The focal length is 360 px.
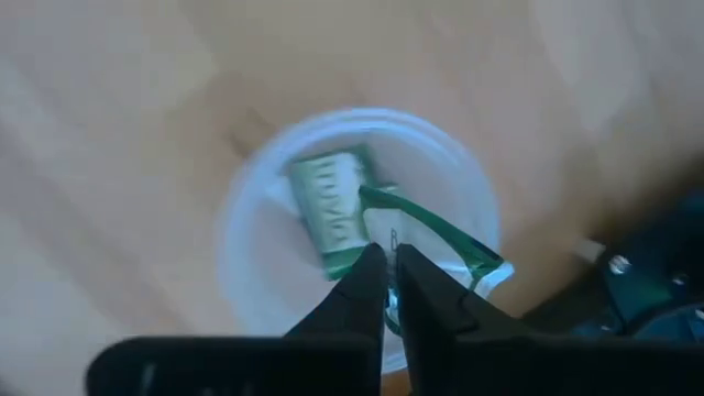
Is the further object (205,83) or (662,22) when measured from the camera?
(662,22)

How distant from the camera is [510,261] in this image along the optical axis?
0.214 m

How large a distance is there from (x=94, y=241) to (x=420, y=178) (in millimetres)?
170

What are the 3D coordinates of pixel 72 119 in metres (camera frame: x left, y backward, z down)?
(0.127, -0.162, -0.035)

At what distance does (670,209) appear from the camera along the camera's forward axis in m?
0.199

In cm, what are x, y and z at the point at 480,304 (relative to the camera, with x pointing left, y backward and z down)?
(-2.3, -6.5, 2.0)

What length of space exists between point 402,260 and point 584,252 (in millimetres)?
185

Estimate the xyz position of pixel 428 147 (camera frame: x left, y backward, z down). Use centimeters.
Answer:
(-4.1, -18.9, -2.5)

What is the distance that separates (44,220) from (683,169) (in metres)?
0.354

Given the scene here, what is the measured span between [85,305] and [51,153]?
80mm

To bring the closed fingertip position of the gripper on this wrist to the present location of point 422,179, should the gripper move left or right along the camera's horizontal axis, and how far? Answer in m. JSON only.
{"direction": "right", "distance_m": 0.028}

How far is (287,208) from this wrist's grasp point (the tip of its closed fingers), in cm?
8.9

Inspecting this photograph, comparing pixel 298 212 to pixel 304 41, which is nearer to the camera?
pixel 304 41

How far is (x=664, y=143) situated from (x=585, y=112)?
58 mm

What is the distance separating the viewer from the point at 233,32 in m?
0.162

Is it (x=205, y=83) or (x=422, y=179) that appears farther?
(x=422, y=179)

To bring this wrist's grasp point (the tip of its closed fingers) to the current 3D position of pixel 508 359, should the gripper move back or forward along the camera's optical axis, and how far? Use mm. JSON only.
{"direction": "back", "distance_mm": 66}

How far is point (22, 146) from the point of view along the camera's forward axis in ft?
0.533

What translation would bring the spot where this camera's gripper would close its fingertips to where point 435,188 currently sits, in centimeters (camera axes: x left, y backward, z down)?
(-3.5, -8.6, -2.3)

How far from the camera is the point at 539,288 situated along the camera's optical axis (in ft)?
0.726

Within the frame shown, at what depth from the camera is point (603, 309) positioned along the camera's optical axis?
0.200m

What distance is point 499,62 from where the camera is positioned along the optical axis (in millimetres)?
182

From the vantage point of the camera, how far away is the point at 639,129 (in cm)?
20.3

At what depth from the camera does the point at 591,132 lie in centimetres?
20.0

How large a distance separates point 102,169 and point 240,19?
0.096 metres
